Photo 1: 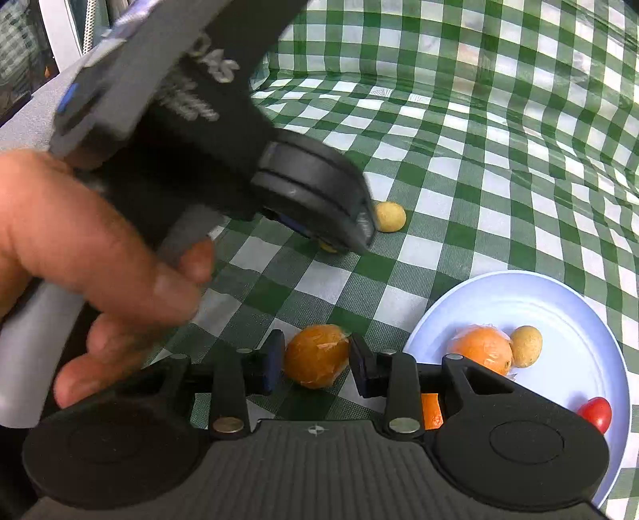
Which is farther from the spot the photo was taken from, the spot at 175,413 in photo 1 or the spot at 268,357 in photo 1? the spot at 268,357 in photo 1
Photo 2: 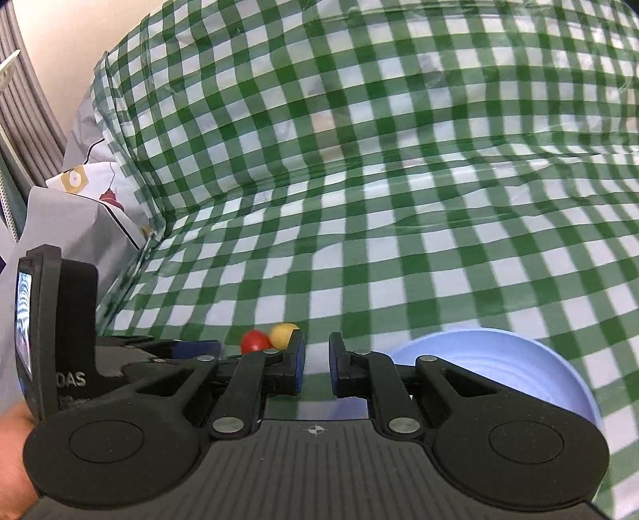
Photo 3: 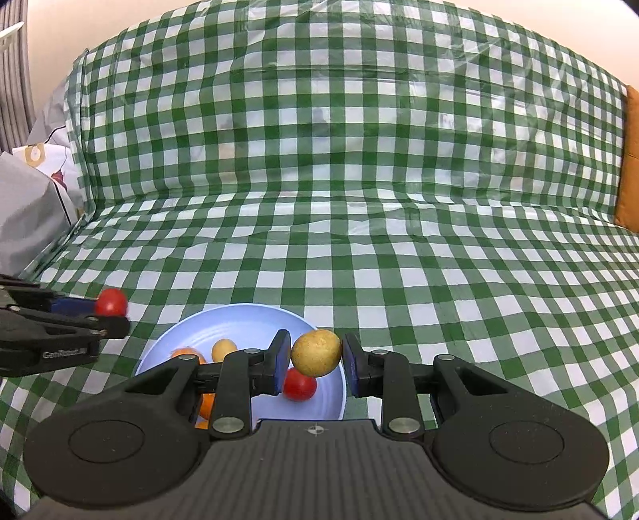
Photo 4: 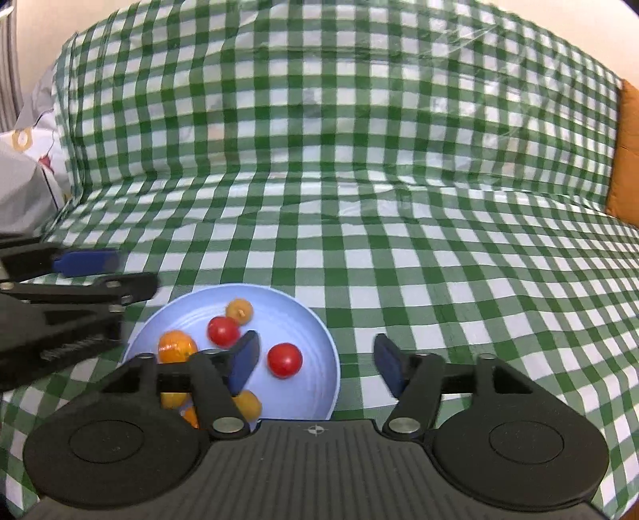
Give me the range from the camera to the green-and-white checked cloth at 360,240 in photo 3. roughly 0.449 metres
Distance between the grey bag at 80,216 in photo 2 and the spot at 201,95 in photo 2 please roughly 0.285 metres
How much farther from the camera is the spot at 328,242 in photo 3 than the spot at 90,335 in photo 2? 0.340 metres
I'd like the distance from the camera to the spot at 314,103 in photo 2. roughly 0.415 metres
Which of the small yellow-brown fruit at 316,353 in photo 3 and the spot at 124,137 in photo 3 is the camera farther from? the spot at 124,137 in photo 3
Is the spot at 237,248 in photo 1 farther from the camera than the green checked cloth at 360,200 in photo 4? no
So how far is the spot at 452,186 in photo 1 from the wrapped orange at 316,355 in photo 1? roughly 0.235 metres
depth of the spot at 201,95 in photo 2 roughly 0.412 metres
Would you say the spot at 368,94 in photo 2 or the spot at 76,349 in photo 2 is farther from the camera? the spot at 368,94 in photo 2
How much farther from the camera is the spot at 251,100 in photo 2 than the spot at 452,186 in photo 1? 0.138 metres
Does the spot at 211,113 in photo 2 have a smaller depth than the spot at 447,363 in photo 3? no
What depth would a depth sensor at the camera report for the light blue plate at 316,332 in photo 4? roughly 0.279 metres
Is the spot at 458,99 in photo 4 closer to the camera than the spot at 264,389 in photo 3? no
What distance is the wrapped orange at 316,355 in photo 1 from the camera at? roughly 0.135 metres
